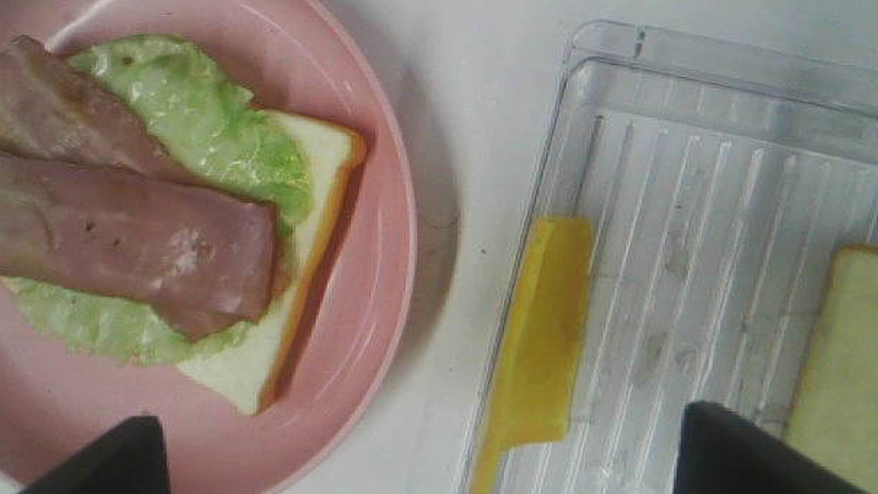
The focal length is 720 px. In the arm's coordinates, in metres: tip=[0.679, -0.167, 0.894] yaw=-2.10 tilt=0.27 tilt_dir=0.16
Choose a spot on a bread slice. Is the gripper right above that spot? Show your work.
Bread slice: pixel (835, 419)
Spot straight below the gripper: (479, 294)
Offset right in the picture ≈ 0.118 m
Offset up in the picture ≈ -0.034 m
Picture right, in the arm's axes = (cos(yaw), sin(yaw)) = (cos(-2.10), sin(-2.10)) = (-0.505, -0.863)
Picture up, in the arm's axes = (-sin(yaw), cos(yaw)) = (0.863, -0.505)
Move = offset right × picture right + offset up × picture up = 0.118 × (-0.505, -0.863) + (-0.034) × (0.863, -0.505) = (-0.089, -0.085) m
New position = tip + move = (0.679, -0.167) + (-0.089, -0.085) = (0.590, -0.252) m
Length of the move = √((-0.089)² + (-0.085)²) = 0.123 m
Lined up (within 0.02 m)? 0.123 ≥ 0.02, so no
